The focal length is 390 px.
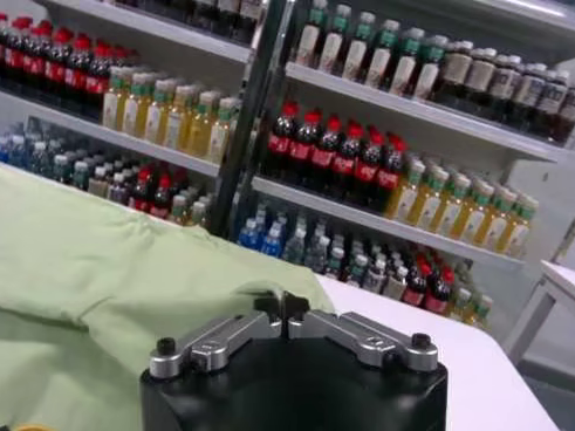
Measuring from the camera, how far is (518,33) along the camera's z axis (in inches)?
49.39

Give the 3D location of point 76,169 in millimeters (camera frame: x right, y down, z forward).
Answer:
(-707, -155, 1270)

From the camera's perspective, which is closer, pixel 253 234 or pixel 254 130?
pixel 254 130

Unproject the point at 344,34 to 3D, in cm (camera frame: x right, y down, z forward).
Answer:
(16.9, -53.6, 116.1)

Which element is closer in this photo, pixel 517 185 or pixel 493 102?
pixel 493 102

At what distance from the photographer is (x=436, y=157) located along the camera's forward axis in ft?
4.875

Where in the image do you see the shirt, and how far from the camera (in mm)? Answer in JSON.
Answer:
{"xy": [33, 258], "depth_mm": 356}

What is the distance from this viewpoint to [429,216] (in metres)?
1.215

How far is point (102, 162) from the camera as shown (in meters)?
1.395

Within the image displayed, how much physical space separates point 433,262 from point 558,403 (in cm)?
120.3

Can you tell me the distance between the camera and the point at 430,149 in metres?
1.482

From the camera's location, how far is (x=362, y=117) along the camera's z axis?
1440 millimetres

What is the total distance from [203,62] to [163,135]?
0.388 m

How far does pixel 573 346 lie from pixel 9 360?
2.385m

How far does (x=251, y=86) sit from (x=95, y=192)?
2.129ft

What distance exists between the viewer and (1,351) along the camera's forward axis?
25.1cm

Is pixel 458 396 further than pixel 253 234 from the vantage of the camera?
No

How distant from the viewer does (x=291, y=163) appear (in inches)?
48.45
